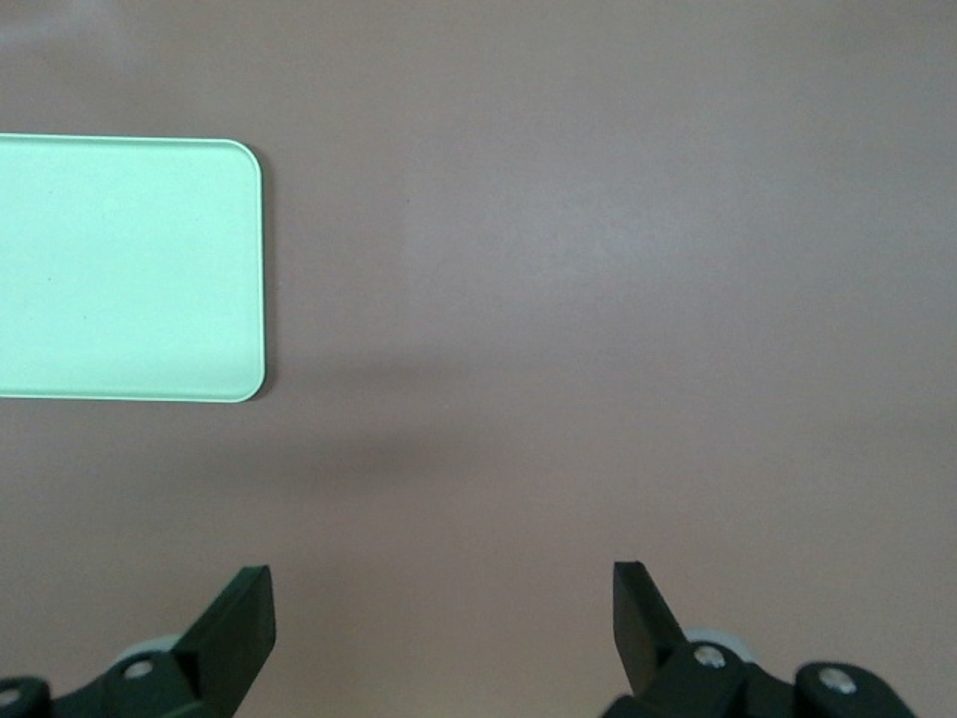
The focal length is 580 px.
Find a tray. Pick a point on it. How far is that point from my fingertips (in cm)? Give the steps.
Where the fingertips would meet: pixel (444, 572), depth ≈ 16.4 cm
Tray: pixel (130, 235), depth ≈ 58.7 cm
Ahead = object depth − fingertip depth = 58.7 − 16.4 = 42.3 cm
Right of the fingertips ≈ -34.8 cm
Down from the fingertips ≈ -18.8 cm
Straight-line distance = √(ahead² + right² + down²) = √(42.3² + (-34.8)² + (-18.8)²) = 57.9 cm
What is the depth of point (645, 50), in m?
0.568
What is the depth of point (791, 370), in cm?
60.5
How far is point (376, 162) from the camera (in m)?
0.582
